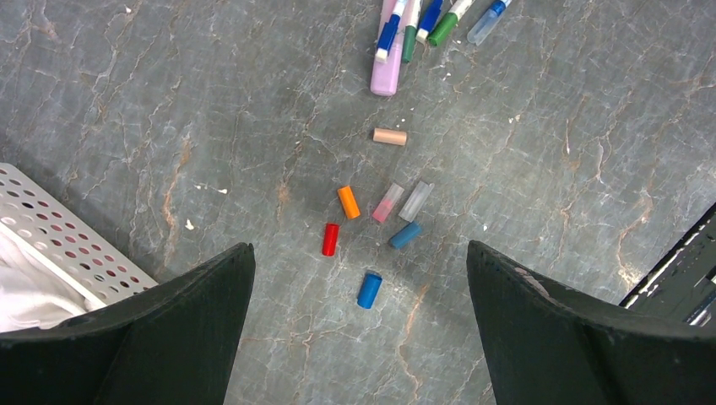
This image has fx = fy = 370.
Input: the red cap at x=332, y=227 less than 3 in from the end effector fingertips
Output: no
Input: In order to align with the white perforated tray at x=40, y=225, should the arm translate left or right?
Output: left
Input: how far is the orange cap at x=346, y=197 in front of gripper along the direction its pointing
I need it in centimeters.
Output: 14.3 cm
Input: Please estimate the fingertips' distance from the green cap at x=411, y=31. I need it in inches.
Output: 10.0 in
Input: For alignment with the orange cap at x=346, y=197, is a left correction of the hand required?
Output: yes
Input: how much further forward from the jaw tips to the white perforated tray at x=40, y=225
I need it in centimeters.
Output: 9.6 cm
